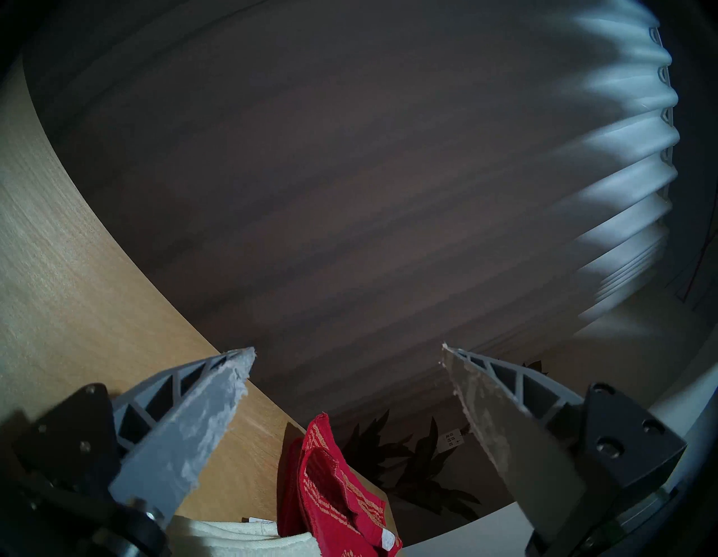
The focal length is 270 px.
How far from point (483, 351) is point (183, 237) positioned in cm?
136.4

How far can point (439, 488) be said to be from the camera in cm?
107.9

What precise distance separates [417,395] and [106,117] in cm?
162.1

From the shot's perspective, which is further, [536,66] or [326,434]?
[536,66]

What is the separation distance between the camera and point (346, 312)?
97.6 centimetres

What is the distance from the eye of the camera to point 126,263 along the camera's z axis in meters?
0.185

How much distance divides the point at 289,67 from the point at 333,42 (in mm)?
114

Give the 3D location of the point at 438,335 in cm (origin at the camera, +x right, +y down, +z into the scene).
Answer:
(36.3, 25.0, 116.2)

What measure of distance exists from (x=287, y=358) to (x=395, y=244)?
593mm

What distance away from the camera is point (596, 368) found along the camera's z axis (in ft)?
4.475

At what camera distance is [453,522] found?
101.1cm

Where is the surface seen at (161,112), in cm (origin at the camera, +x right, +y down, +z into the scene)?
(-43.5, -37.2, 53.2)

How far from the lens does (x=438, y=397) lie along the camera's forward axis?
1.466m

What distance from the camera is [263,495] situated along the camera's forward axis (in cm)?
22.3

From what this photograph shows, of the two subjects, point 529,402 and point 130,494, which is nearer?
point 130,494

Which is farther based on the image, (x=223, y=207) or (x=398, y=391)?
(x=398, y=391)

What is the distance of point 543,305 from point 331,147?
125.5cm

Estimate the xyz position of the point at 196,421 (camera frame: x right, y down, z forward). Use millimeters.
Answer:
(-46, 42, 72)

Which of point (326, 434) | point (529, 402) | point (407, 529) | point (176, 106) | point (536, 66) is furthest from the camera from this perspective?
point (407, 529)

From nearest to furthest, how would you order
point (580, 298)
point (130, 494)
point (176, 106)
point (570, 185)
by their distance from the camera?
point (130, 494) < point (176, 106) < point (570, 185) < point (580, 298)

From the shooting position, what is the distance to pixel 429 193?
80.8 centimetres

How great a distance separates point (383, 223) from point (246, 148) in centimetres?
42.7

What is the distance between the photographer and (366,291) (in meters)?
0.946
